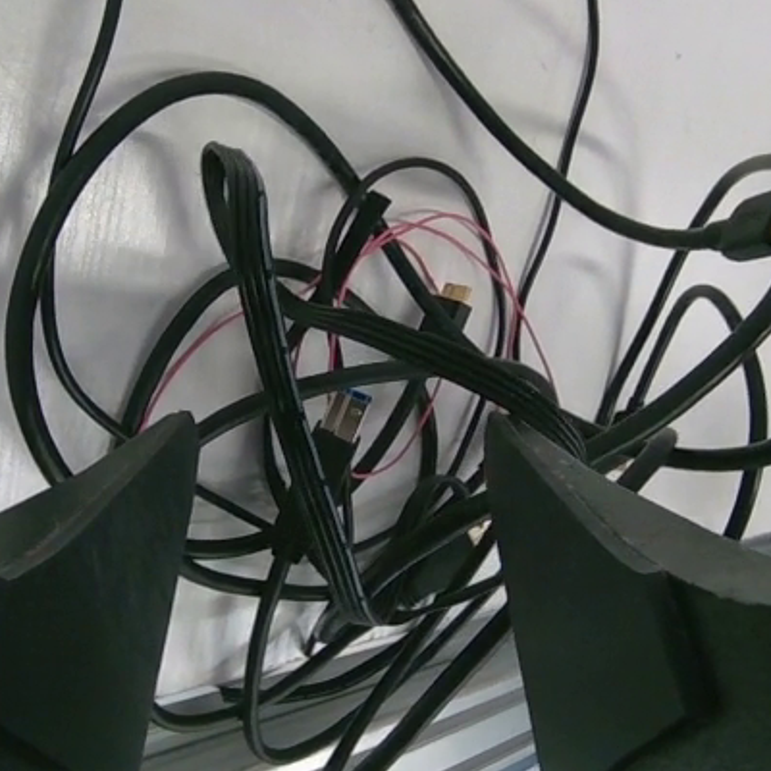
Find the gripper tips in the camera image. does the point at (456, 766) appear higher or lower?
The point at (456, 766) is lower in the camera image.

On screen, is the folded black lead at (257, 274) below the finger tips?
No.

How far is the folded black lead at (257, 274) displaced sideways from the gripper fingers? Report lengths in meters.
Roughly 0.012 meters left.

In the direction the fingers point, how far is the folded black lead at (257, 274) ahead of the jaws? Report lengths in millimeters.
About 25 millimeters, forward only.

